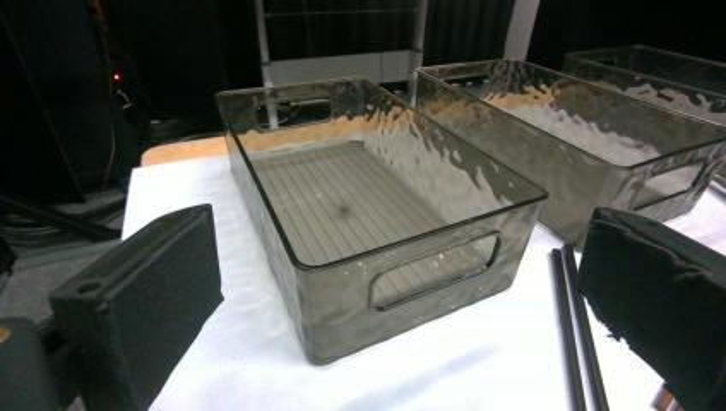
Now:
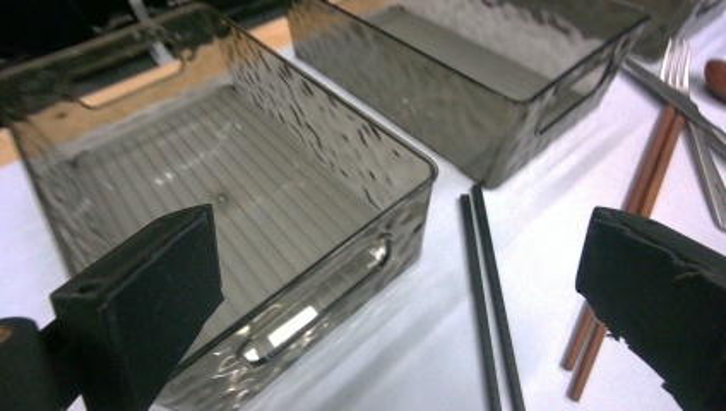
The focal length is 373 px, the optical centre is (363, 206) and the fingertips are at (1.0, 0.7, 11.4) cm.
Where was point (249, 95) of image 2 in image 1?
[375, 148]
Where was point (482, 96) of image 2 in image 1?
[584, 164]
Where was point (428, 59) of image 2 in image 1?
[539, 131]
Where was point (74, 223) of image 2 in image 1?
[257, 200]
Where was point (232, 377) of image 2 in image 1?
[353, 309]
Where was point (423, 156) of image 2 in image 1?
[536, 183]
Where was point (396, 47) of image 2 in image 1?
[510, 123]
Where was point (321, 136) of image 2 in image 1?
[436, 178]
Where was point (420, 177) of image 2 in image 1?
[532, 195]
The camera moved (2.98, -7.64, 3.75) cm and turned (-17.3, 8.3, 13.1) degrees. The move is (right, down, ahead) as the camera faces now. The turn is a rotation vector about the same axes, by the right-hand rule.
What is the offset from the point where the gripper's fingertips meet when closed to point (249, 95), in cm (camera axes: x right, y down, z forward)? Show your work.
Match in image 1: (375, 148)
Lens distortion: small
Without the rotation = (375, 148) rotated by (17.3, -8.3, -13.1) degrees = (290, 28)
Parallax in y = 28 - 95 = -67 px
Pixels from centre = 28 - 206 = -178 px
Depth = (focal length · move down - pixels from centre · move ahead) / parallax = (373 · (-7.64) - (-178) · 3.75) / (-67) = (-2849.72 - (-667.5)) / (-67) = -2182.22 / (-67) = 32.6 cm
Right of the camera = (x - centre x) · depth / focal length = (249 - 363) · 32.6 / 373 = -10.0 cm
Down from the camera = (y - centre y) · depth / focal length = (95 - 206) · 32.6 / 373 = -9.7 cm
Offset = (right, down, depth) - fingertips = (-10.0, -9.7, 32.6) - (1.0, 0.7, 11.4) = (-11.0, -10.4, 21.2) cm
Between the fingers? no
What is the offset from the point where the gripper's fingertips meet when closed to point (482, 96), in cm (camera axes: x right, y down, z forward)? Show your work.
Match in image 1: (584, 164)
Lens distortion: small
Without the rotation = (584, 164) rotated by (17.3, -8.3, -13.1) degrees = (506, 4)
Parallax in y = 4 - 96 = -92 px
Pixels from centre = 4 - 206 = -202 px
Depth = (focal length · move down - pixels from centre · move ahead) / parallax = (373 · (-7.64) - (-202) · 3.75) / (-92) = (-2849.72 - (-757.5)) / (-92) = -2092.22 / (-92) = 22.7 cm
Right of the camera = (x - centre x) · depth / focal length = (482 - 363) · 22.7 / 373 = 7.2 cm
Down from the camera = (y - centre y) · depth / focal length = (96 - 206) · 22.7 / 373 = -6.7 cm
Offset = (right, down, depth) - fingertips = (7.2, -6.7, 22.7) - (1.0, 0.7, 11.4) = (6.2, -7.4, 11.3) cm
Between the fingers? no
